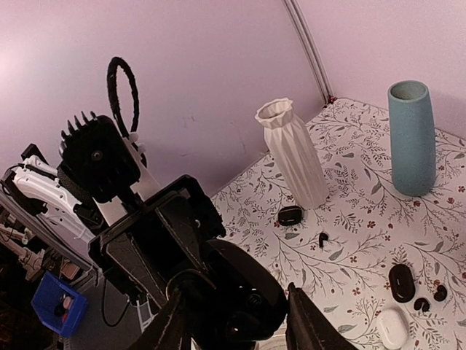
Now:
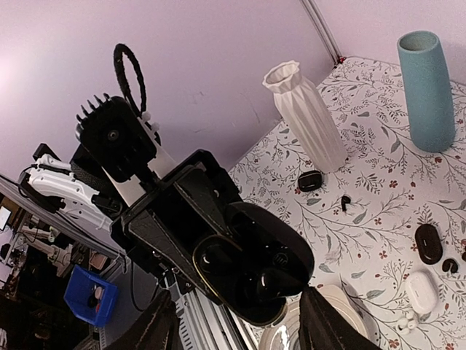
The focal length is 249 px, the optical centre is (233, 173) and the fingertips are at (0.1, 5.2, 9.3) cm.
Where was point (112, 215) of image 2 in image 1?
[92, 227]
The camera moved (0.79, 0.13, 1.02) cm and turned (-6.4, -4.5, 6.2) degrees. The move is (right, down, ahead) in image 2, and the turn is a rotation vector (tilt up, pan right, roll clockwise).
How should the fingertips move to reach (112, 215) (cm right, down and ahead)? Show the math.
Match in image 1: (92, 227)
Lens distortion: too large to triangulate
Depth ≈ 28.7 cm
Right of the camera ≈ -15.4 cm
Down from the camera ≈ 5.3 cm
Offset = (right, down, depth) − fingertips = (-15.4, 5.3, 28.7) − (0.1, 5.2, 9.3) = (-15.5, 0.1, 19.4) cm
Would closing now pinch that exact spot? no
